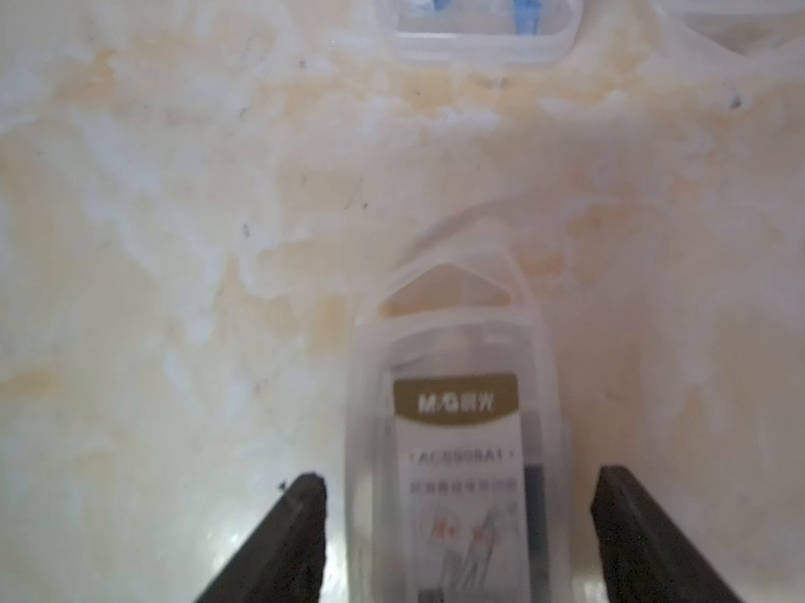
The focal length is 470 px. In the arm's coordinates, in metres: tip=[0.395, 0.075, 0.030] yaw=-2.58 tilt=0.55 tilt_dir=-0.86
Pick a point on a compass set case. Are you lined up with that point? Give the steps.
Compass set case: pixel (457, 408)
Spot straight below the gripper: (457, 516)
Error right in the image ≈ 0.000 m
Error up in the image ≈ 0.021 m
Image right, in the arm's axes = (cos(yaw), sin(yaw)) = (cos(-2.58), sin(-2.58)) = (-0.846, -0.533)
Image up, in the arm's axes = (-sin(yaw), cos(yaw)) = (0.533, -0.846)
Move = error right × image right + error up × image up = 0.000 × (-0.846, -0.533) + 0.021 × (0.533, -0.846) = (0.011, -0.018) m
Target = tip + move = (0.395, 0.075) + (0.011, -0.018) = (0.406, 0.057) m
Length of the move = √(0.011² + (-0.018)²) = 0.021 m
Lined up (within 0.02 m)? 0.021 ≥ 0.02, so no
